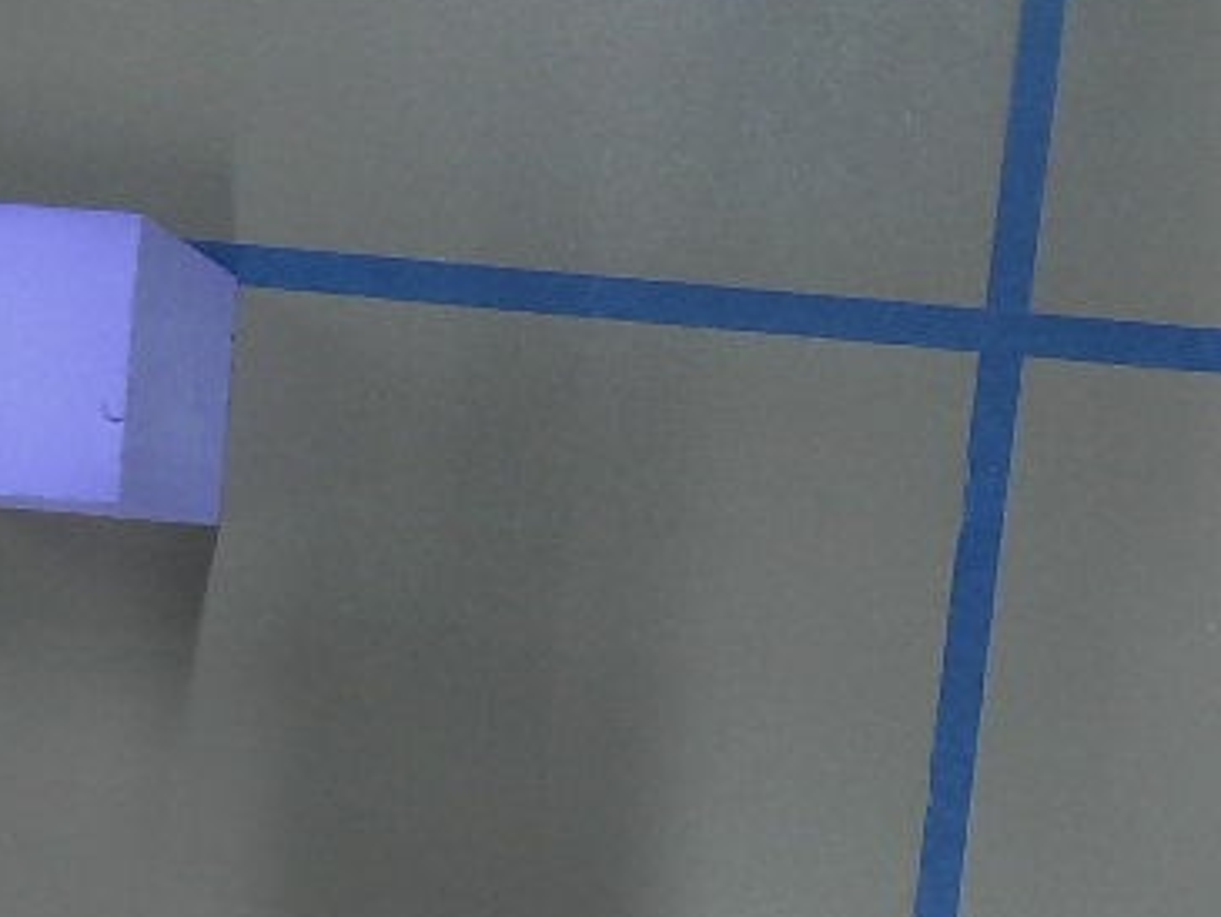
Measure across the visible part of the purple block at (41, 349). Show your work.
Actual size ≈ 6.2 cm
Endpoints: (28, 506), (53, 209)
Size in pixels = √((53 − 28)² + (506 − 209)²) = 298 px
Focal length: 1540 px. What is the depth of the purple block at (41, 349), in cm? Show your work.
Depth = focal length × actual size / size in pixels = 1540 × 6.2 / 298 = 32.0 cm
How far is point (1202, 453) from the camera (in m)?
0.357
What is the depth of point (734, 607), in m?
0.366
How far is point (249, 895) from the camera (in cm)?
37.5
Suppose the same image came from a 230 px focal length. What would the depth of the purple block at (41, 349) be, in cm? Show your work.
Depth = focal length × actual size / size in pixels = 230 × 6.2 / 298 = 4.8 cm
